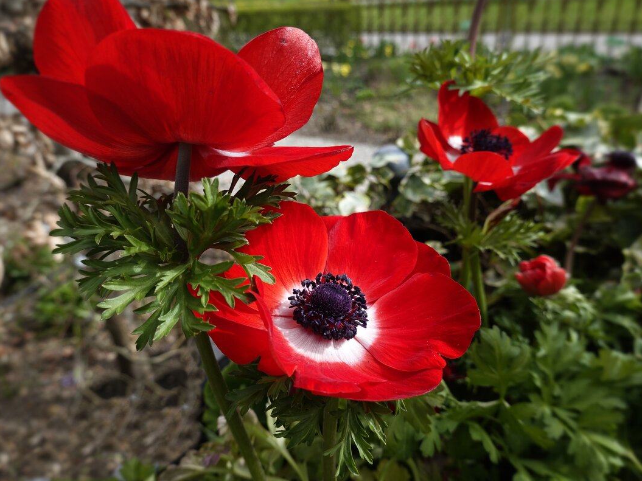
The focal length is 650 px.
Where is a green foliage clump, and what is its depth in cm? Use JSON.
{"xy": [163, 246], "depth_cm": 17.8}
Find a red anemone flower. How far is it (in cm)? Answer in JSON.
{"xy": [348, 307], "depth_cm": 19.8}
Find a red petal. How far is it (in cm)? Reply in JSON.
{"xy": [183, 89], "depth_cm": 15.7}
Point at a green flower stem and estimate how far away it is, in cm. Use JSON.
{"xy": [467, 214], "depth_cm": 27.6}
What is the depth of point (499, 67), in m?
0.28
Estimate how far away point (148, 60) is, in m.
0.15
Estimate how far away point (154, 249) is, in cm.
17.5
